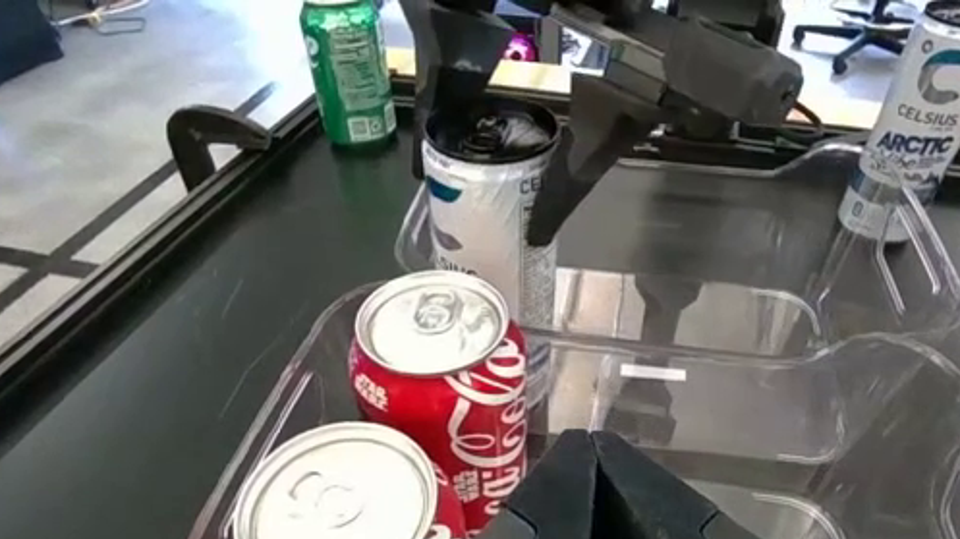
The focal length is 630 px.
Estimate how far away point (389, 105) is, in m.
0.561
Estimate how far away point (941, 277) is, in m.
0.279
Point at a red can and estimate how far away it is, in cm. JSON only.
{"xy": [439, 358], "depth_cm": 20.8}
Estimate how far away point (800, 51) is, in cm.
323.4
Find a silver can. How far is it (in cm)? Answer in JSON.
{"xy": [337, 503], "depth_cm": 16.7}
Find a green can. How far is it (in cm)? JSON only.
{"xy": [344, 49], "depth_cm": 50.8}
